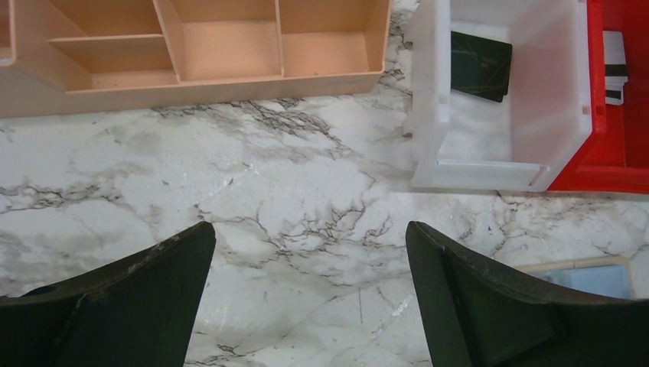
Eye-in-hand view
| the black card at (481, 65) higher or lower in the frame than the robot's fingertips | Higher. |
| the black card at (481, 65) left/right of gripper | Right. |
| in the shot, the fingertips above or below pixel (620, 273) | Above. |
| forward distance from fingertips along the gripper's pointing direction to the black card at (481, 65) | 211mm. |
